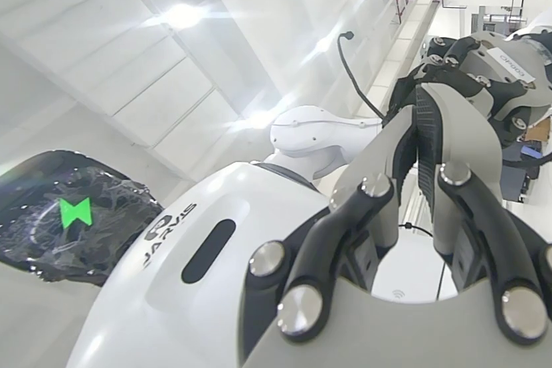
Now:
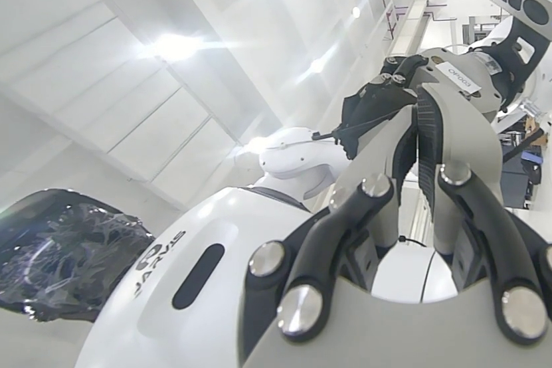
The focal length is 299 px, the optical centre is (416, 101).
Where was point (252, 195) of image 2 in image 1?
[262, 172]
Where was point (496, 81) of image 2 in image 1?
[549, 72]
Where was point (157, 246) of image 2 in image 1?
[167, 216]
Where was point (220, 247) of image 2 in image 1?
[231, 223]
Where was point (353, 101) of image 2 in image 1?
[406, 82]
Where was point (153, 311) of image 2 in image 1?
[162, 283]
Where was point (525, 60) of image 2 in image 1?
out of view
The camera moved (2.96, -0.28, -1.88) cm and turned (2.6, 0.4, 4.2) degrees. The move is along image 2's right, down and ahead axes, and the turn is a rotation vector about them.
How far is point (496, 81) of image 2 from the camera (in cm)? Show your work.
In image 1: (549, 72)
Lens distortion: small
Without the rotation = (549, 72) rotated by (-2.6, -0.4, -4.2) degrees = (544, 76)
Disparity in x = 544 − 496 = 48 px
Pixels from centre = 544 − 416 = 128 px
Depth = (focal length × move right − pixels from centre × move ahead) ÷ disparity = (299 × 2.96 − 128 × (-1.88)) ÷ 48 = (885.04 − (-240.64)) ÷ 48 = 1125.68 ÷ 48 = 23.5 cm
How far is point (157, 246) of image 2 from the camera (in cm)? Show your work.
In image 1: (167, 216)
Lens distortion: small
Without the rotation = (167, 216) rotated by (-2.6, -0.4, -4.2) degrees = (168, 251)
Disparity in x = 168 − 157 = 11 px
Pixels from centre = 168 − 416 = -248 px
Depth = (focal length × move right − pixels from centre × move ahead) ÷ disparity = (299 × 2.96 − (-248) × (-1.88)) ÷ 11 = (885.04 − 466.24) ÷ 11 = 418.8 ÷ 11 = 38.1 cm
